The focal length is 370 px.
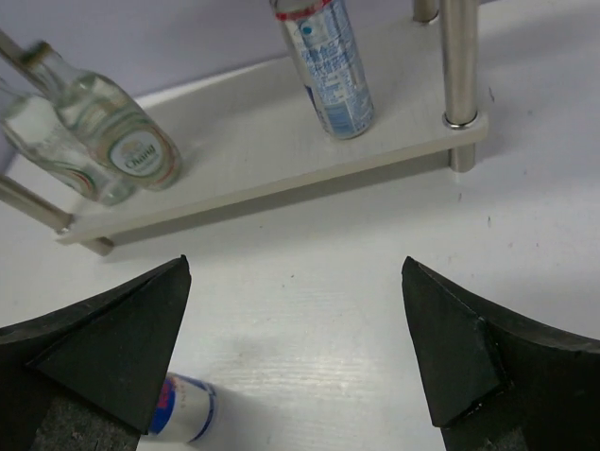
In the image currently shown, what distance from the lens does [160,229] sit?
0.487m

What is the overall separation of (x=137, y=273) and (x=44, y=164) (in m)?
0.160

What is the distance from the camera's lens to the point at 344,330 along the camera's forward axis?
33.1 cm

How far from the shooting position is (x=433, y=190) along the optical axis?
367 mm

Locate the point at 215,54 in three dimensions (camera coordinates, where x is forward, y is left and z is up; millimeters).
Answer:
(591, 134, 273)

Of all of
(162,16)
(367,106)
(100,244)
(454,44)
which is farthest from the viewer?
(162,16)

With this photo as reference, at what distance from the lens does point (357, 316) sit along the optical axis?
1.092ft

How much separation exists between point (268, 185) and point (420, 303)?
0.261 meters

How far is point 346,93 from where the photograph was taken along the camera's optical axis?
0.311 m

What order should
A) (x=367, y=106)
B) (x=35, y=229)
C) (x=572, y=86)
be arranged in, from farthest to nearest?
(x=35, y=229), (x=572, y=86), (x=367, y=106)

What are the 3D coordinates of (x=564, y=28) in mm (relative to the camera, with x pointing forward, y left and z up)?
(408, -300, 223)

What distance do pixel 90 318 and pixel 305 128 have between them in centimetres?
32.6

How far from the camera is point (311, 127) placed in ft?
1.254

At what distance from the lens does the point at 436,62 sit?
36.4 cm

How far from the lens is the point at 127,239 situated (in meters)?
0.502

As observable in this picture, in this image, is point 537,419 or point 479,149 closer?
point 537,419

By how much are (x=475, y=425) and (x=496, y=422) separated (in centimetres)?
1.1

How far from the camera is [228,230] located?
44.1 centimetres

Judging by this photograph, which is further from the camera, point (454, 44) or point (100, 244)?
point (100, 244)

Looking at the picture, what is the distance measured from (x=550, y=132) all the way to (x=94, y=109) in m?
0.429

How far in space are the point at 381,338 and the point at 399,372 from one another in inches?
1.18

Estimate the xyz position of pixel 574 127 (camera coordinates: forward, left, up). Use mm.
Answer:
(345, -262, 94)

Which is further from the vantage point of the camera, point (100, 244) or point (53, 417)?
point (100, 244)
